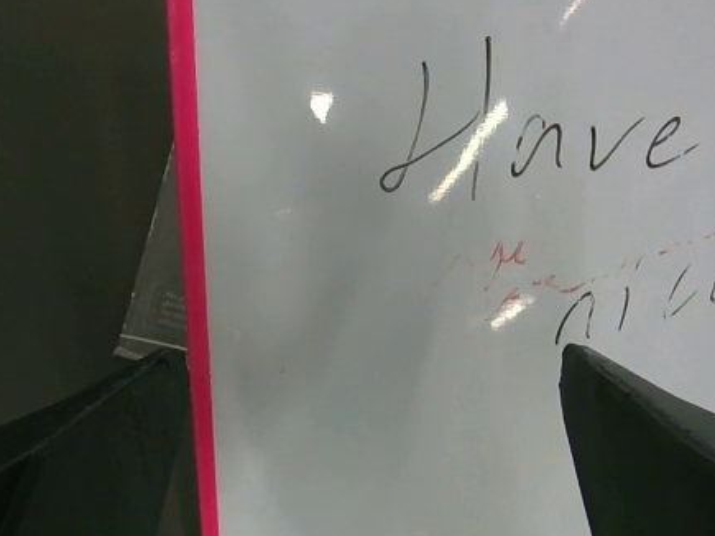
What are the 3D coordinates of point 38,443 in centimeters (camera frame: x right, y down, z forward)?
(-4.5, 2.5, 9.1)

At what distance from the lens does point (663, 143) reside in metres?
0.216

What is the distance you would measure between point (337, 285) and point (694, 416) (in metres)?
0.114

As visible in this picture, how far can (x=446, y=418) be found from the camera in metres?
0.236

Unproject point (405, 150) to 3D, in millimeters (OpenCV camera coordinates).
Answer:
(14, -33, 182)

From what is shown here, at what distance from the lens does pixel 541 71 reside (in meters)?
0.187

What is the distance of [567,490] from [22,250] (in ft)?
0.879

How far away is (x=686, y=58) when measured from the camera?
8.05 inches

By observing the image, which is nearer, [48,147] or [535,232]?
[535,232]

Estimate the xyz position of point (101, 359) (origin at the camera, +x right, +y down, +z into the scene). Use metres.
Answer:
(-0.115, 0.041, 0.288)

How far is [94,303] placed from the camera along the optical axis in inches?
11.53

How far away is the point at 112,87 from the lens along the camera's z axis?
31.7 centimetres

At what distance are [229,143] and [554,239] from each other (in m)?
0.115

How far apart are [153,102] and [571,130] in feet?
0.694

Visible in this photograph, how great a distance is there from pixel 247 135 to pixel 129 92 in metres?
0.184

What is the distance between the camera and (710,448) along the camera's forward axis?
85 mm

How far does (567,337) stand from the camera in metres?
0.241

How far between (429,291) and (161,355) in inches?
3.76

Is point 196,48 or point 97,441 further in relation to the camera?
point 196,48

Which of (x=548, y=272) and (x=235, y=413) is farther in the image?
(x=548, y=272)

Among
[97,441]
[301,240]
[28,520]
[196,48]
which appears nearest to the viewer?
[28,520]

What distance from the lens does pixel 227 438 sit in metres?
0.204

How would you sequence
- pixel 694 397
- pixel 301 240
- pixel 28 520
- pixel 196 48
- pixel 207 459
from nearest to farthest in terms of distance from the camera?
pixel 28 520 → pixel 196 48 → pixel 301 240 → pixel 207 459 → pixel 694 397
